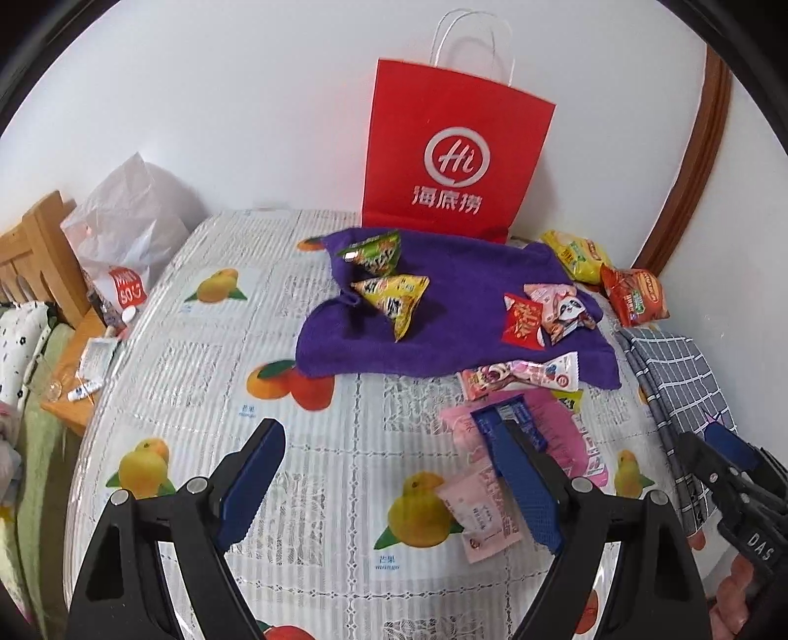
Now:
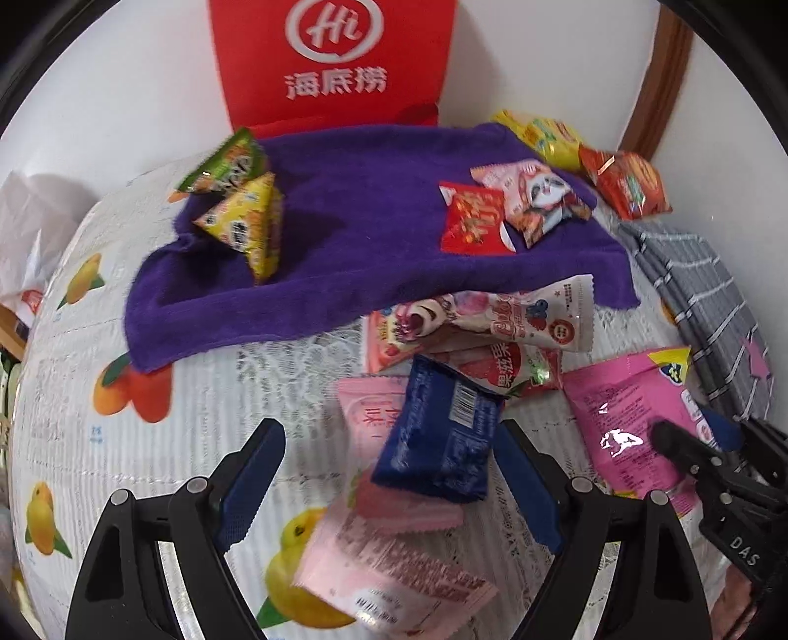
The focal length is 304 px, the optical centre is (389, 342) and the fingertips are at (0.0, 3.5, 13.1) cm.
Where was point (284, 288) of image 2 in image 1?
[421, 349]
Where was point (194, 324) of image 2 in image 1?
[366, 355]
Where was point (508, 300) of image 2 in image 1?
[538, 365]
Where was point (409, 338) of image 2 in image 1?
[492, 382]
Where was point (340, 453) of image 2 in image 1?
[443, 444]
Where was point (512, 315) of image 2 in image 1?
[539, 373]
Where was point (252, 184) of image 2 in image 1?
[409, 278]
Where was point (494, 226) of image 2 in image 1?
[534, 329]
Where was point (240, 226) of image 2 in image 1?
[396, 302]
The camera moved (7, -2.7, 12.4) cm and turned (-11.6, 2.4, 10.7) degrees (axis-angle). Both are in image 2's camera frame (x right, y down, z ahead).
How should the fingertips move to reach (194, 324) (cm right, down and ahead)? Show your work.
Match in image 1: (366, 355)
Lens distortion: too large to triangulate
Depth ≈ 13.9 cm
Right of the camera ≈ -10.5 cm
Down from the camera ≈ -1.0 cm
From the fingertips = (right, down, depth) − fingertips = (-10.5, -1.0, 13.9) − (0.0, 3.5, 13.1) = (-10.5, -4.5, 0.8) cm
Between the fingers? no
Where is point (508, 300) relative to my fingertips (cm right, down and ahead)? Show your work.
Match in image 1: (538, 365)
Lens distortion: too large to triangulate
Depth ≈ 14.4 cm
Right of the camera ≈ 6.0 cm
Down from the camera ≈ -2.1 cm
From the fingertips = (right, down, depth) − fingertips = (6.0, -2.1, 14.4) − (0.0, 3.5, 13.1) = (6.0, -5.6, 1.3) cm
Between the fingers? no
